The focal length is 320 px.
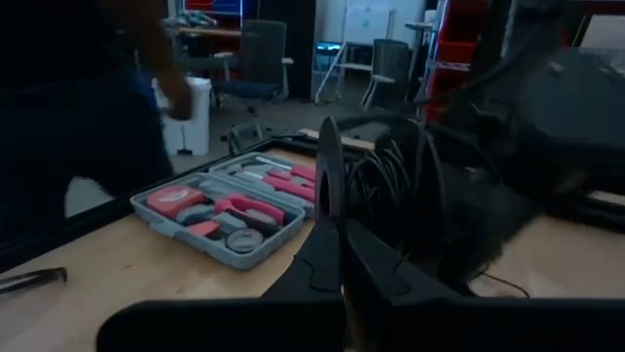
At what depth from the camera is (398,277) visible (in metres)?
0.066

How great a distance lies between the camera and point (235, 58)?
324.0 cm

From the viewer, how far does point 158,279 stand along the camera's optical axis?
311 millimetres

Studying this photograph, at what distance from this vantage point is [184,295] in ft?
0.969

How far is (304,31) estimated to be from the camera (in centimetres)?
364.0

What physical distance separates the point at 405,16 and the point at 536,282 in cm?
417.9

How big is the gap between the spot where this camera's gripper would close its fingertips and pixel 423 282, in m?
0.047

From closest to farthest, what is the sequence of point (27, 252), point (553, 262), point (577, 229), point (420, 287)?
point (420, 287)
point (27, 252)
point (553, 262)
point (577, 229)

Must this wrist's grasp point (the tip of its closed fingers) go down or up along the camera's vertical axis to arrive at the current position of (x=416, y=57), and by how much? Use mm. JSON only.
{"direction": "up", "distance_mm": 1236}

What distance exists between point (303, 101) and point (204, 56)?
4.145ft

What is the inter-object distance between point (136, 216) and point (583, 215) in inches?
25.53

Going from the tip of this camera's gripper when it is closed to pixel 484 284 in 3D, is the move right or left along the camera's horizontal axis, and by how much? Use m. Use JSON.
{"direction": "right", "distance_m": 0.176}

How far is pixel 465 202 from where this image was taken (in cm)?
17.5

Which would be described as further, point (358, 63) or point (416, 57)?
point (358, 63)

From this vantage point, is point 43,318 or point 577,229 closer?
point 43,318

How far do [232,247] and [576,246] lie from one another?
0.455 meters

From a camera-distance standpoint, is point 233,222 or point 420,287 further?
point 233,222

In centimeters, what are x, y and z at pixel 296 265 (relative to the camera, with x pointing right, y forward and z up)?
(-0.4, 7.2, -2.0)

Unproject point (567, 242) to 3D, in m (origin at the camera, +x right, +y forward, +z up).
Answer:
(0.353, 0.436, -0.088)

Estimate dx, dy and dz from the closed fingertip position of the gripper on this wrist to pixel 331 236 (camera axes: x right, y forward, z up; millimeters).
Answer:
(-5, -21, 3)

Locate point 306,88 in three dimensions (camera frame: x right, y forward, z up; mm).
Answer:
(-103, 3927, 1118)

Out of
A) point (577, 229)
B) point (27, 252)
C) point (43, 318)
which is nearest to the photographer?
point (43, 318)

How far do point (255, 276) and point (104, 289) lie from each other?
0.456 feet

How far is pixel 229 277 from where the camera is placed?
323 millimetres

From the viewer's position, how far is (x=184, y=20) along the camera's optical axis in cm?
338.6

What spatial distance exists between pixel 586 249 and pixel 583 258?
0.029 meters

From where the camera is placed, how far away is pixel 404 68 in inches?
125.32
